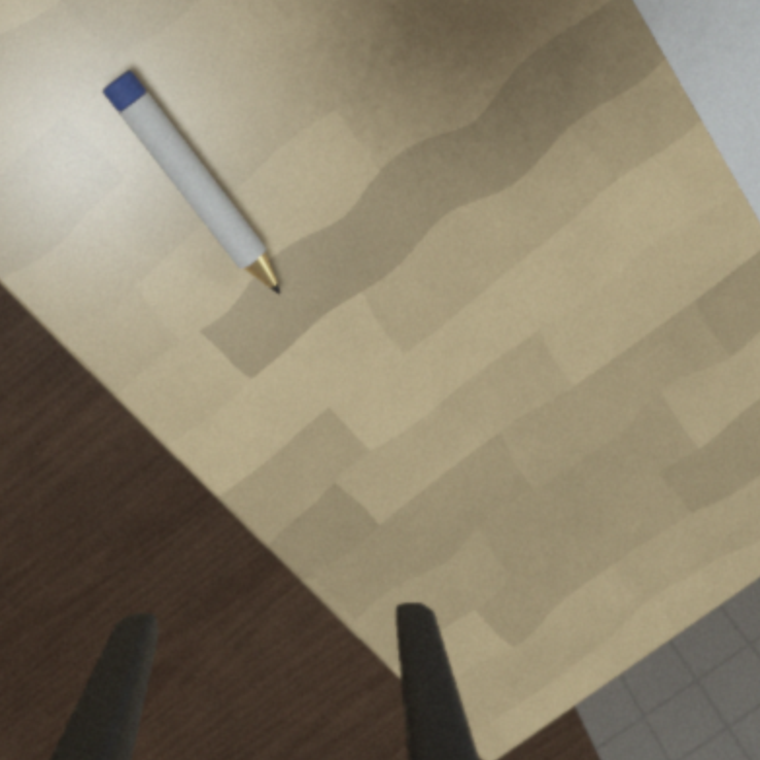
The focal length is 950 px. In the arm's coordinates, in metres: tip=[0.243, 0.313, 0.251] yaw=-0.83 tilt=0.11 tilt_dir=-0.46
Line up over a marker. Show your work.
Marker: pixel (189, 175)
Going straight down, the gripper lands at: (241, 185)
Offset right in the picture: about -0.019 m
Offset up in the picture: about 0.008 m
Picture right, in the arm's axes = (cos(yaw), sin(yaw)) = (cos(-0.83), sin(-0.83)) = (0.675, -0.738)
Picture up, in the arm's axes = (-sin(yaw), cos(yaw)) = (0.738, 0.675)
Move = offset right * picture right + offset up * picture up = -0.019 * (0.675, -0.738) + 0.008 * (0.738, 0.675) = (-0.007, 0.019) m
New position = tip + move = (0.243, 0.313) + (-0.007, 0.019) = (0.236, 0.332) m
Length of the move = sqrt((-0.007)^2 + 0.019^2) = 0.02025 m
Already lined up (within 0.02 m)? 0.02025 >= 0.02, so no
